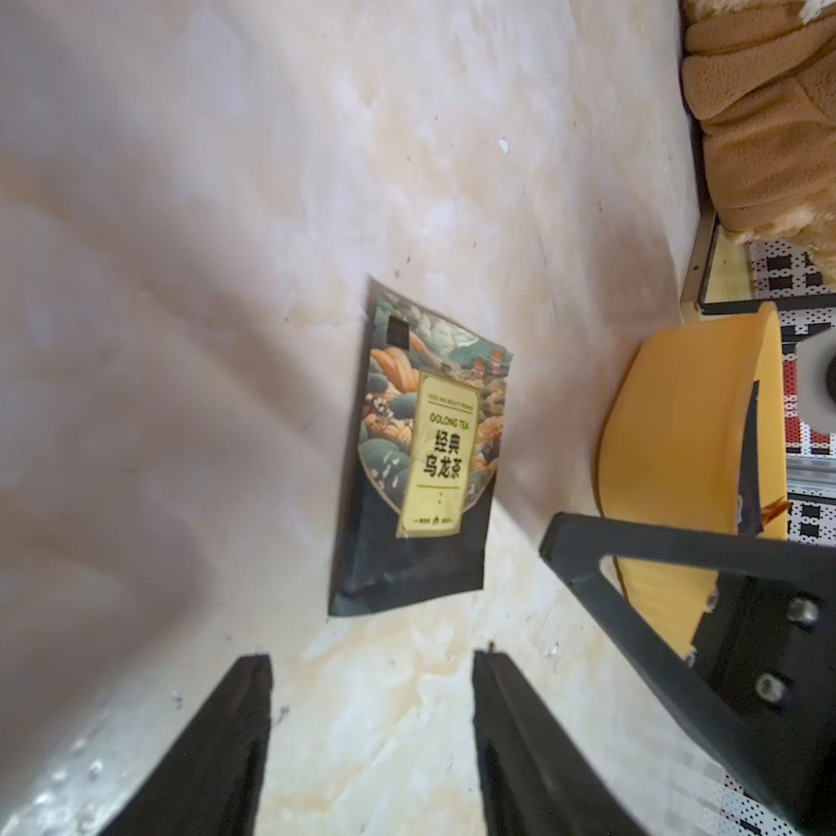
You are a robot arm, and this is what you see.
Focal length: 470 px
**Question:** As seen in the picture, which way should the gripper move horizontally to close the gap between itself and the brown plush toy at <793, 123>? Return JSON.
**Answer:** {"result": "right"}

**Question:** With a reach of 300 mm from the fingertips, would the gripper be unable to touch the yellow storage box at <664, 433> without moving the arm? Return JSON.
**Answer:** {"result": false}

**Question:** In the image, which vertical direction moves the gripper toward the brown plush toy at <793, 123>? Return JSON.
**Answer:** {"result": "up"}

